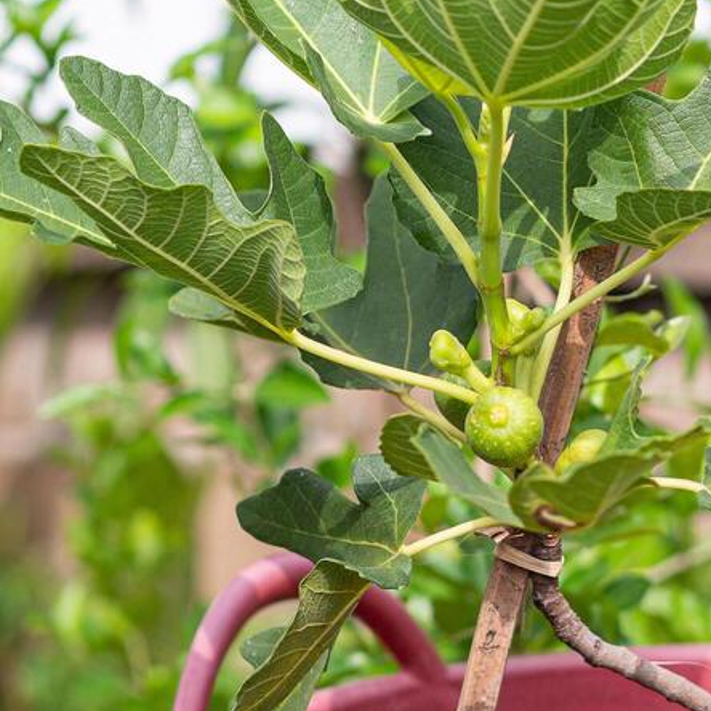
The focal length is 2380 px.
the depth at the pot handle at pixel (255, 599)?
I'd estimate 0.911m.
